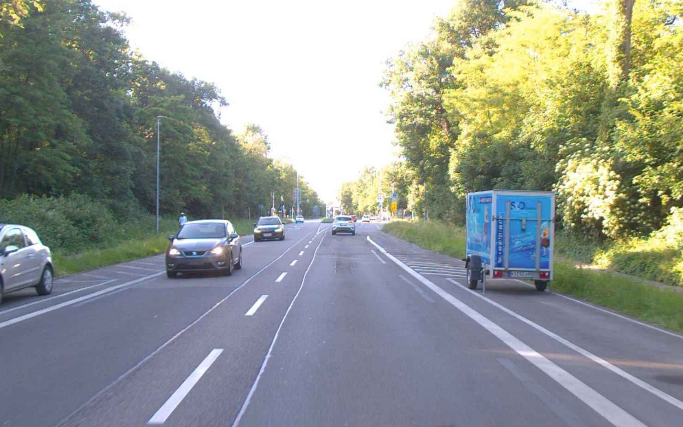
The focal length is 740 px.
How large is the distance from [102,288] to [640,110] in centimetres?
2006

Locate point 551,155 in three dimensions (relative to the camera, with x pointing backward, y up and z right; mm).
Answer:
(-32790, 2444, 9322)

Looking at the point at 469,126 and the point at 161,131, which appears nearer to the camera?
the point at 469,126

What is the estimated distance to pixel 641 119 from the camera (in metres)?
26.1

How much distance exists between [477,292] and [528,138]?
71.9 ft

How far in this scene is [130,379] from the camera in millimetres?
7012

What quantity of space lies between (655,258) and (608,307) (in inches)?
355

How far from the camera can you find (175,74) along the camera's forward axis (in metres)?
79.4

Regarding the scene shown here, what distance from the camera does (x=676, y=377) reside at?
7.30m

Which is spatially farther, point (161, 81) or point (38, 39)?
point (161, 81)

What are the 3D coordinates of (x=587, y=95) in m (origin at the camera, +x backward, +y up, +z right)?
(-32.70, 4.98, 10.91)

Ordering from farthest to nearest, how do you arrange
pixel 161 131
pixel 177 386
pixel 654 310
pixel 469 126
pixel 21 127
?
pixel 161 131
pixel 469 126
pixel 21 127
pixel 654 310
pixel 177 386

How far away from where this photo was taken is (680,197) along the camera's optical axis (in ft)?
86.4

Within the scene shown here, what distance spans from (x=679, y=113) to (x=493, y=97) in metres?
17.4

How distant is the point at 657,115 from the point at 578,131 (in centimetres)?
607

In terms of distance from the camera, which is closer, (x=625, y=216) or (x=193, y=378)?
(x=193, y=378)

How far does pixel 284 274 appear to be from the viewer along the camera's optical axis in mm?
19557

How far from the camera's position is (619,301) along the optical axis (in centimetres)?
1353

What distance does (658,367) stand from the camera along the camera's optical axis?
7.77 meters

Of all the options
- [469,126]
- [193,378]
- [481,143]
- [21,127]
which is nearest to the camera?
[193,378]

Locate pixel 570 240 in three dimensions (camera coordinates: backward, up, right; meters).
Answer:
(-29.04, -1.01, 8.99)

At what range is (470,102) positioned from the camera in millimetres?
49536

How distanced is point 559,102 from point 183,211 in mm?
41421
